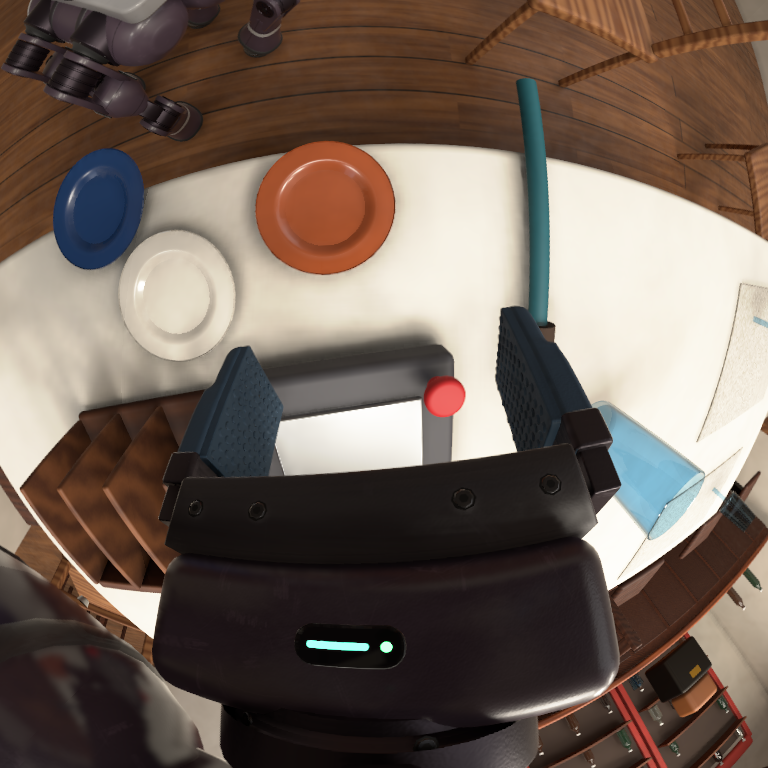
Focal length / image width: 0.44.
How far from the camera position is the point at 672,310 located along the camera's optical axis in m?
0.319

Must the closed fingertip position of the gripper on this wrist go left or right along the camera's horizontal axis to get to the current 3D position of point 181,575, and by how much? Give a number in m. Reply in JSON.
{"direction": "left", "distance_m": 0.041}

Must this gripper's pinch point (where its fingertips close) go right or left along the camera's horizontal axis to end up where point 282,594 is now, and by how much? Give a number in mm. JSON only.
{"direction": "left", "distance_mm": 16}

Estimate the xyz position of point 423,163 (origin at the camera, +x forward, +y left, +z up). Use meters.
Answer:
(0.214, -0.030, 0.167)

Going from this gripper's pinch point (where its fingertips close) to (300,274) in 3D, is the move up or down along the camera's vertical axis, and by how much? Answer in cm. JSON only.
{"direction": "up", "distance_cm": 7.3}

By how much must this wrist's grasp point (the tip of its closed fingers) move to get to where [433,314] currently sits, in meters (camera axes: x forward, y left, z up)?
(0.138, -0.043, 0.048)

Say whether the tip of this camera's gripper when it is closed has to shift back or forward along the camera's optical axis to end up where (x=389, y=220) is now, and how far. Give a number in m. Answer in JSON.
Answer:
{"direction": "forward", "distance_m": 0.090}

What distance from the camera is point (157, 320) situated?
22.1cm

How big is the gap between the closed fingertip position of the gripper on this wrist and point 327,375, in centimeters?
11.4

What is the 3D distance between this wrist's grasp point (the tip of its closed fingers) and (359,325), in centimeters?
13.7

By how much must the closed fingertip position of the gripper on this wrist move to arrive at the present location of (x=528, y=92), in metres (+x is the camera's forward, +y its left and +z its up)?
(0.049, -0.120, 0.228)

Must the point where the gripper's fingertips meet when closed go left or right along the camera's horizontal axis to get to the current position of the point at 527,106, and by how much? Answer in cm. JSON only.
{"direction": "right", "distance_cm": 11.8}

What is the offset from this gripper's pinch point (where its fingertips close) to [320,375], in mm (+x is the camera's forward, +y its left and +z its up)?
(107, 43, -2)

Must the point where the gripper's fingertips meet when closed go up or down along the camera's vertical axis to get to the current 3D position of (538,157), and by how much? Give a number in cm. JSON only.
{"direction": "up", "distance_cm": 17.2}

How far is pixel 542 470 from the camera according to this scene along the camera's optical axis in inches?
2.39

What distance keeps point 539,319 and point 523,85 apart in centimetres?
20.7

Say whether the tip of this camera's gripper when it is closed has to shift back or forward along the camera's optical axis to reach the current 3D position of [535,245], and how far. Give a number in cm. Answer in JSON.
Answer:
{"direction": "forward", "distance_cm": 10.7}

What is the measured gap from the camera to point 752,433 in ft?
2.058
